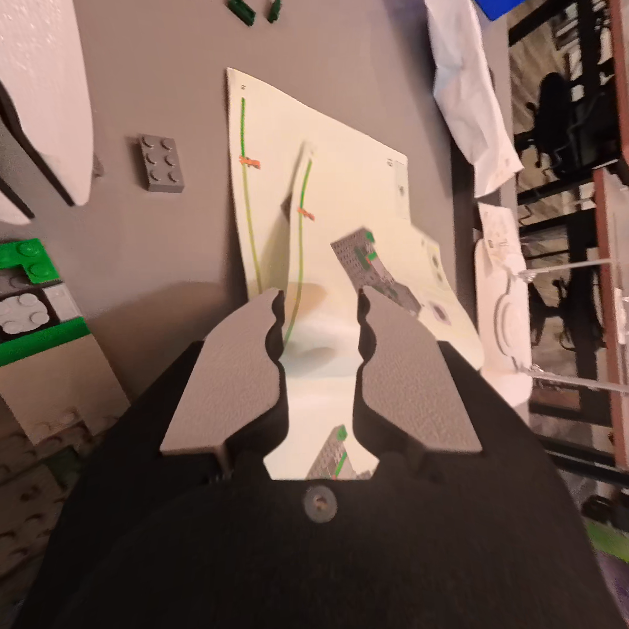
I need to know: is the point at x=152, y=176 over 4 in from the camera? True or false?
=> True.
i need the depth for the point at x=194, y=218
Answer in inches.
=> 6.1 in.
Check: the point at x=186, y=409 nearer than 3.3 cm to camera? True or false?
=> False.
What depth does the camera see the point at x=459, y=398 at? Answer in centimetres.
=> 7.3 cm.
